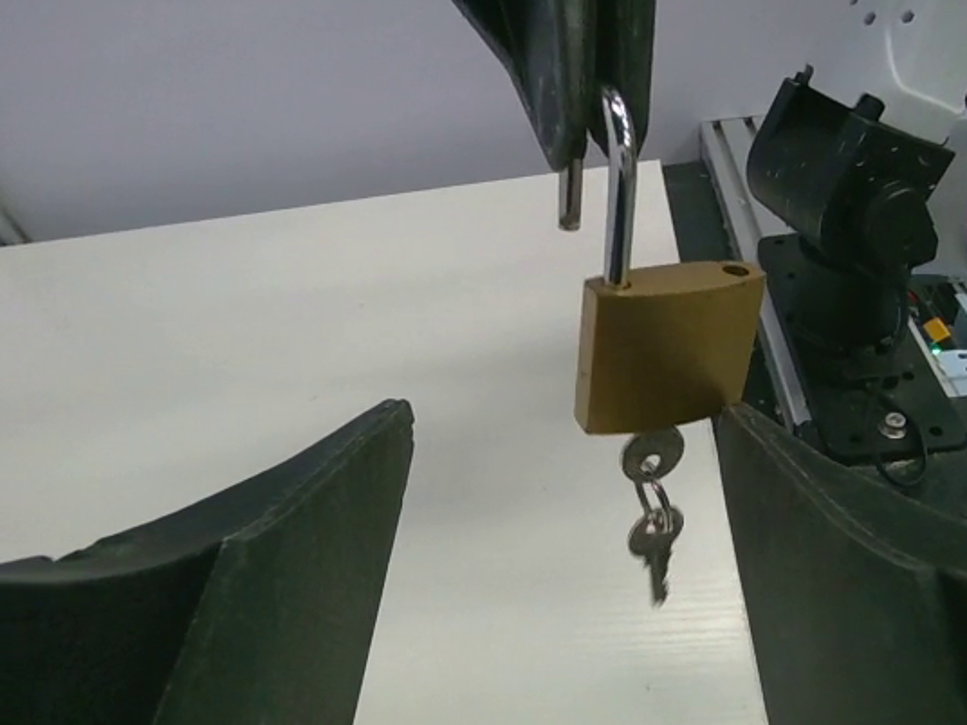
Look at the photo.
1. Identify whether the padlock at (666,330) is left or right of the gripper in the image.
Right
